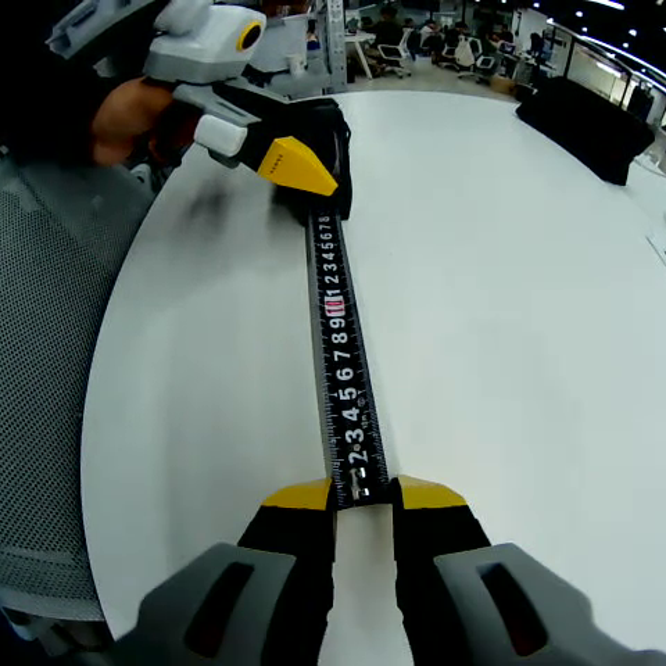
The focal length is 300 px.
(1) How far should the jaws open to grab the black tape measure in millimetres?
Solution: 23 millimetres
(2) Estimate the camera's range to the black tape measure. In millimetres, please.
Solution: 122 millimetres
